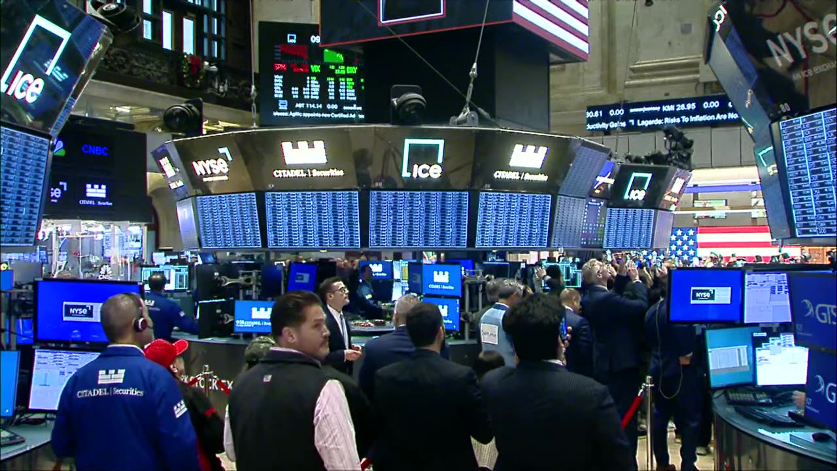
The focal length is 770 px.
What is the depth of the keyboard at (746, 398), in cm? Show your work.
Endpoints: (725, 397), (771, 398)
Real size ≈ 27.0 cm
Size in pixels = √((771 - 725)² + (398 - 397)²) = 46 px
Depth = focal length × real size / size in pixels = 770 × 27.0 / 46 = 452.0 cm
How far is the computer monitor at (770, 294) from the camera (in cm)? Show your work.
Endpoints: (767, 272), (767, 323)
Real size ≈ 33.2 cm
Size in pixels = 323 - 272 = 51 px
Depth = focal length × real size / size in pixels = 770 × 33.2 / 51 = 501.3 cm
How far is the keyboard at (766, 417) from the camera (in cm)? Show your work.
Endpoints: (733, 405), (800, 425)
Real size ≈ 36.8 cm
Size in pixels = √((800 - 733)² + (425 - 405)²) = 70 px
Depth = focal length × real size / size in pixels = 770 × 36.8 / 70 = 404.8 cm
